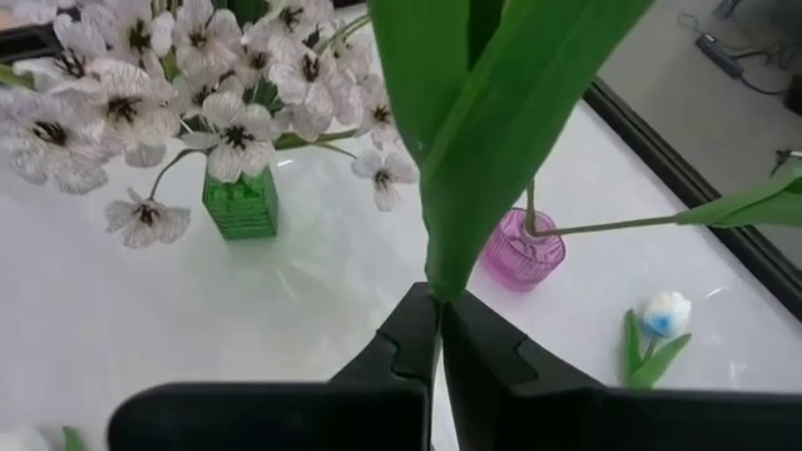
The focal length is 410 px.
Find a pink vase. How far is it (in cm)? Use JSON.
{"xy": [521, 257], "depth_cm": 35.5}
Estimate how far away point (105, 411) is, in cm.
31.3
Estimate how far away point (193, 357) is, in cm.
33.9
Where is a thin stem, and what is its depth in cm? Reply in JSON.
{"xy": [667, 219], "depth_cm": 25.1}
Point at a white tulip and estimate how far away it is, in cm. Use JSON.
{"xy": [667, 312], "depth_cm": 37.2}
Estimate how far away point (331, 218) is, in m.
0.418
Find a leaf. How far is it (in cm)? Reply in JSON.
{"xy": [649, 373], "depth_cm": 34.8}
